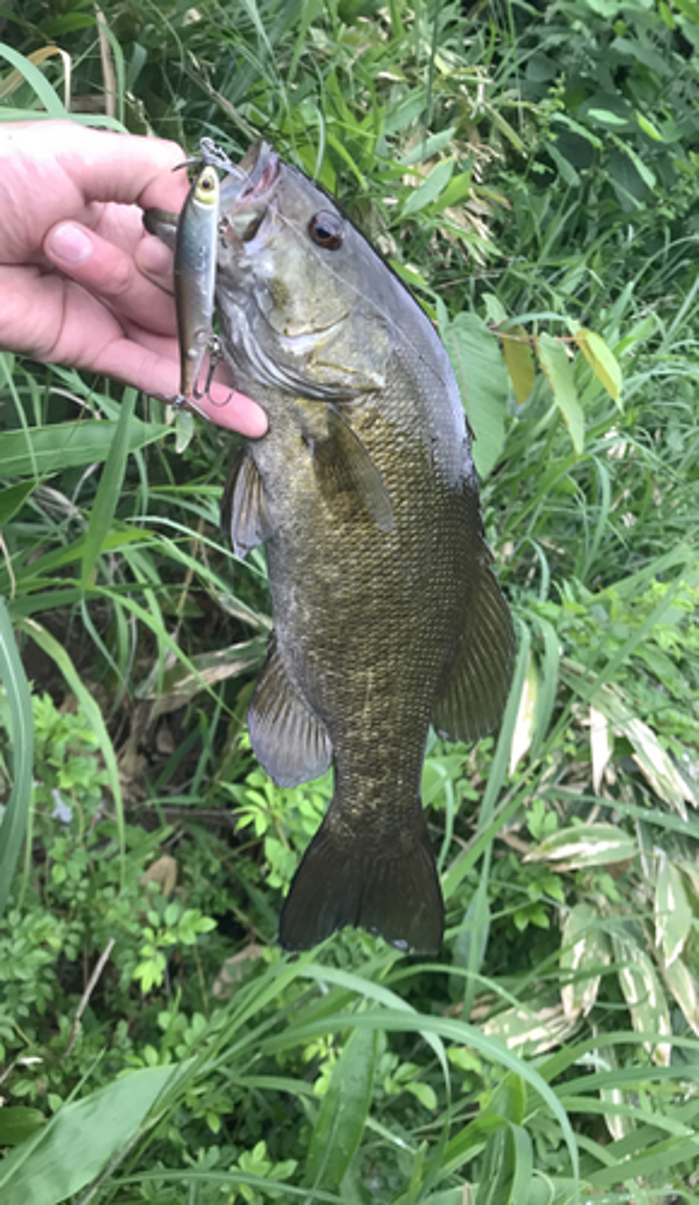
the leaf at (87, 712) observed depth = 455 millimetres.
